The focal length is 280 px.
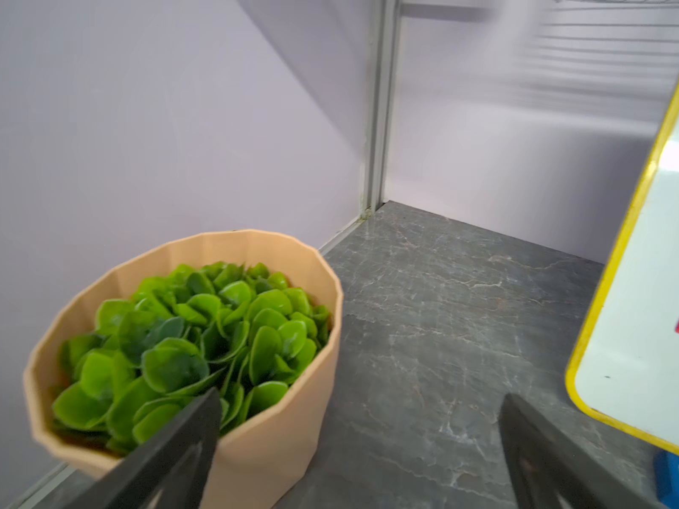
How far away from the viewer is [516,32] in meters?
0.343

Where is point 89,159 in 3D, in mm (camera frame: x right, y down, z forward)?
(-169, -60, 200)

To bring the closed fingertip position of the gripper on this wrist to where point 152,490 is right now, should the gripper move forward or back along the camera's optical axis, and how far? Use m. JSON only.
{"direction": "back", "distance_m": 0.027}

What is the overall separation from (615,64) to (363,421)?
17.48 inches

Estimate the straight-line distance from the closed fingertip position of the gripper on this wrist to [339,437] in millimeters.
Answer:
142

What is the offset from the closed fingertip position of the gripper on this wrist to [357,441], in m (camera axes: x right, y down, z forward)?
(0.009, 0.080, 0.116)

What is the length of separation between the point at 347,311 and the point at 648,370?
24.0 cm

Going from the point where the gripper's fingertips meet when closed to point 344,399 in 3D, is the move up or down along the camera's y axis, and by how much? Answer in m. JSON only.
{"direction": "down", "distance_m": 0.062}

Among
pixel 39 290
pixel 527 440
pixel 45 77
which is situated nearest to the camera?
pixel 527 440

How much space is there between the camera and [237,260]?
0.695 ft

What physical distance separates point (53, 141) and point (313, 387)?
212 mm

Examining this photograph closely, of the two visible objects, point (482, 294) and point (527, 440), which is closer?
point (527, 440)

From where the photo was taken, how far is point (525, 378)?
0.811 ft

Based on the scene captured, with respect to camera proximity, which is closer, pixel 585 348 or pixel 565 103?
pixel 585 348

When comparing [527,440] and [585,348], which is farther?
[585,348]

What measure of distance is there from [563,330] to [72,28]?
1.491 feet

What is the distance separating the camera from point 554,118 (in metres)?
0.352

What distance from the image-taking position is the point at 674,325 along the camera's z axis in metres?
0.183

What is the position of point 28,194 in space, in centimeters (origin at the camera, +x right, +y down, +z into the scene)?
(-18.9, -3.5, 18.2)

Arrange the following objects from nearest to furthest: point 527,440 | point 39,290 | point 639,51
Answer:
point 527,440 → point 39,290 → point 639,51

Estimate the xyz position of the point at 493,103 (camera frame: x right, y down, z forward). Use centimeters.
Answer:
(21.2, -19.5, 38.2)

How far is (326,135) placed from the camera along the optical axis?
0.394 m

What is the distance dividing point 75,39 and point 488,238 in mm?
466

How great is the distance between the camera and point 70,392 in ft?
0.419

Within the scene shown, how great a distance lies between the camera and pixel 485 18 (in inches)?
13.93

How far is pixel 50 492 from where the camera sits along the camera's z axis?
0.193m

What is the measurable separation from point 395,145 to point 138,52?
1.196 feet
